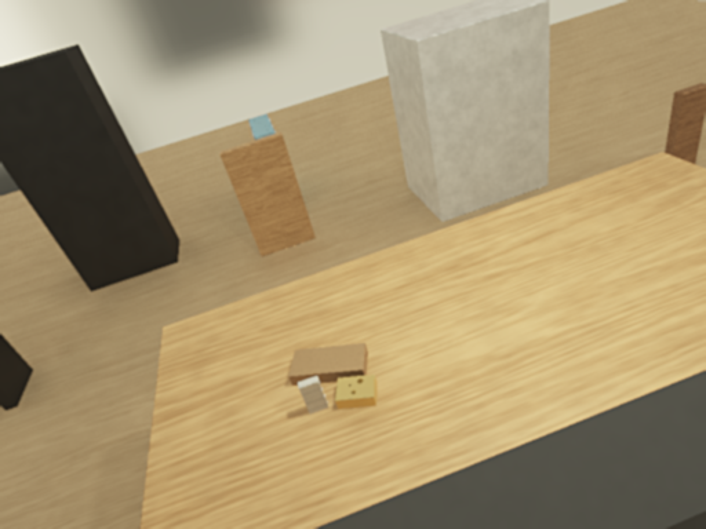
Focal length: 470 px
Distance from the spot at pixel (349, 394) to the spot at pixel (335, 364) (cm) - 7.4cm
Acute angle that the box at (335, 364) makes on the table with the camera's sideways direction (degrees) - 5°
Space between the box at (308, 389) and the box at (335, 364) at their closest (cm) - 4.2cm
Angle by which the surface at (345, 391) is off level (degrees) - 2°
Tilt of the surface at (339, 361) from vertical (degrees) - 90°
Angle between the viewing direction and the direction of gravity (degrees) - 56°
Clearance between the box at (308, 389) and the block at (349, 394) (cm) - 1.6cm
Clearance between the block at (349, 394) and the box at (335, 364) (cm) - 1.0cm
